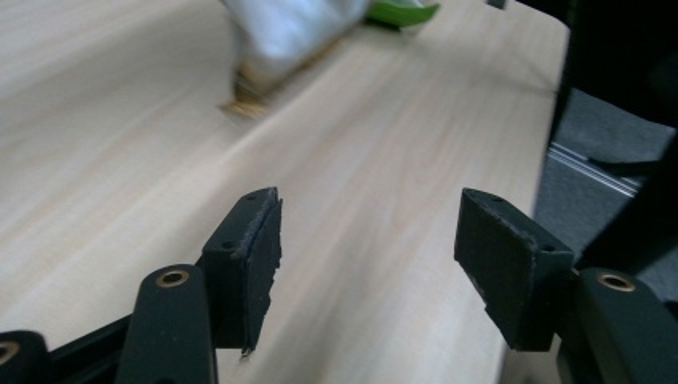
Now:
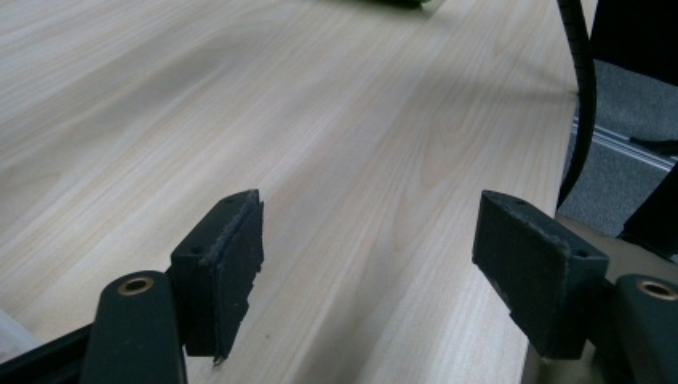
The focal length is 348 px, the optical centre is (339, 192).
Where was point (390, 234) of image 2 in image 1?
[364, 272]
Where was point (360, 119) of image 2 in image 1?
[338, 143]
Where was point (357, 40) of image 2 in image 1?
[338, 57]
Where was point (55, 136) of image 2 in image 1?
out of view
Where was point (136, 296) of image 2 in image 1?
on the gripper
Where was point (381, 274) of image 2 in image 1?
[353, 317]
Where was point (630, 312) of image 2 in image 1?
on the gripper
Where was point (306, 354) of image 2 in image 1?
out of view
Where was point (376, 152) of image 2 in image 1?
[353, 181]
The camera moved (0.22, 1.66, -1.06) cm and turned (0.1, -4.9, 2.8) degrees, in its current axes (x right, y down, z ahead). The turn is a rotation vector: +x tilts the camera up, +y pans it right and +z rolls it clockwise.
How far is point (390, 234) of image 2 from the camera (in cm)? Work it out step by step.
Match in image 1: (364, 272)
Lens distortion: small
With the camera's turn undone = (364, 272) rotated by (-0.1, 4.9, -2.8) degrees = (398, 271)
Shift in y = 271 - 234 = 37 px
Pixels from centre = 271 - 192 = 79 px
Depth = (focal length * move down - pixels from centre * move ahead) / shift = (348 * 1.66 - 79 * (-1.06)) / 37 = (577.68 - (-83.74)) / 37 = 661.42 / 37 = 17.9 cm
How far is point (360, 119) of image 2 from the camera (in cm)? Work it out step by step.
Match in image 1: (338, 143)
Lens distortion: small
With the camera's turn undone = (338, 143) rotated by (-0.1, 4.9, -2.8) degrees = (365, 143)
Shift in y = 143 - 119 = 24 px
Pixels from centre = 143 - 192 = -49 px
Depth = (focal length * move down - pixels from centre * move ahead) / shift = (348 * 1.66 - (-49) * (-1.06)) / 24 = (577.68 - 51.94) / 24 = 525.74 / 24 = 21.9 cm
